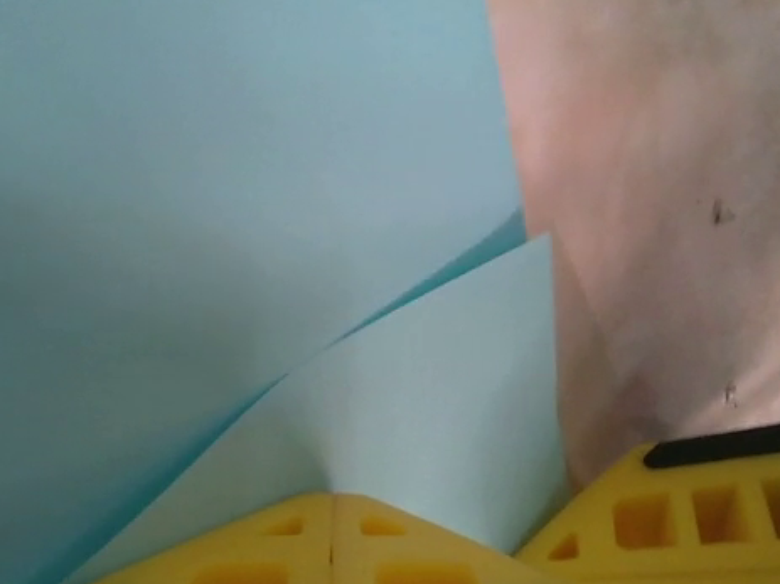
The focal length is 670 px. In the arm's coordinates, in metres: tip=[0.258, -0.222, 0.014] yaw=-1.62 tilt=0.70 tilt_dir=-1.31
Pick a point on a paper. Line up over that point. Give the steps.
Paper: at (140, 132)
Where the gripper would land: (319, 517)
Offset right in the picture ~ -0.023 m
Offset up in the picture ~ 0.055 m
Picture right, in the arm's axes = (cos(yaw), sin(yaw)) = (cos(-1.62), sin(-1.62)) = (-0.049, -0.999)
Picture up, in the arm's axes = (-sin(yaw), cos(yaw)) = (0.999, -0.049)
Move = offset right * picture right + offset up * picture up = -0.023 * (-0.049, -0.999) + 0.055 * (0.999, -0.049) = (0.056, 0.020) m
Target = tip + move = (0.258, -0.222) + (0.056, 0.020) = (0.314, -0.202) m
Length of the move = sqrt(0.056**2 + 0.020**2) = 0.059 m
Already lined up (within 0.02 m)? 0.059 >= 0.02, so no
